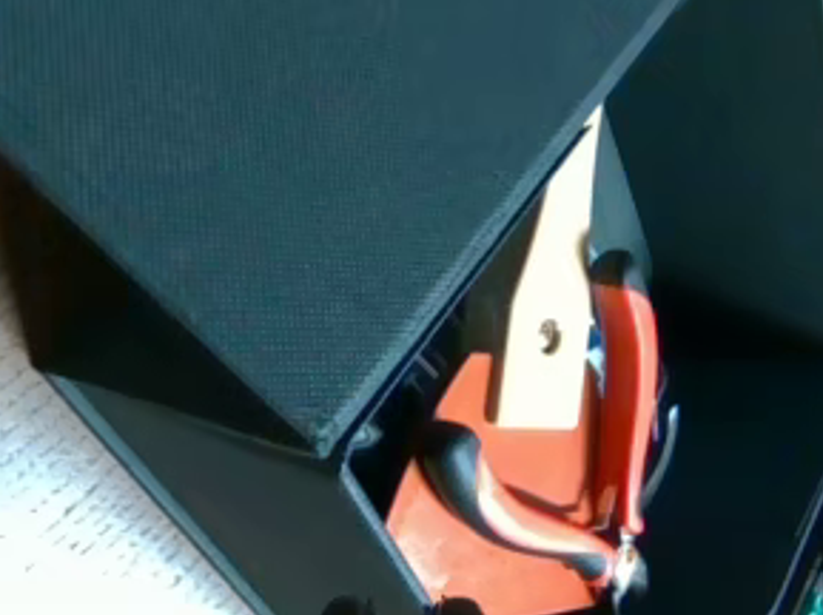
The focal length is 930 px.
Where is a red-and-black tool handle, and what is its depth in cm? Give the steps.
Location: (619, 291)
Endpoints: (623, 251), (631, 533)
Apparent span = sqrt((631 - 623)^2 + (533 - 251)^2) = 282 px
Actual span ≈ 7.9 cm
Distance from the camera = focal length * actual span / apparent span = 930 * 7.9 / 282 = 26.1 cm
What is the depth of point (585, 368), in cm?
25.6
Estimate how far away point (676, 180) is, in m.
0.318
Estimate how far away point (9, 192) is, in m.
0.173
